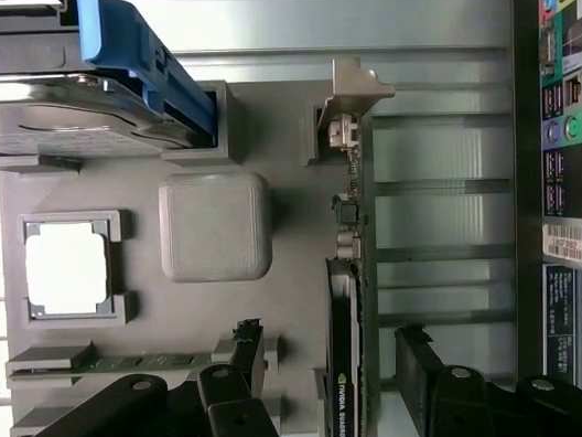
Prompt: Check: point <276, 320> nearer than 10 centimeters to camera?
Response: nope

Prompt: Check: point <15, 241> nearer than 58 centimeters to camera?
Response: yep

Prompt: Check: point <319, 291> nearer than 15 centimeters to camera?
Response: nope

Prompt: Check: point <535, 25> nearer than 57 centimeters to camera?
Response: yep

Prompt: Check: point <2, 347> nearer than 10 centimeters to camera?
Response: nope

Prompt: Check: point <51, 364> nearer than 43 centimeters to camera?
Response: yep

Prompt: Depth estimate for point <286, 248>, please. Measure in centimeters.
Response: 25.6 centimeters

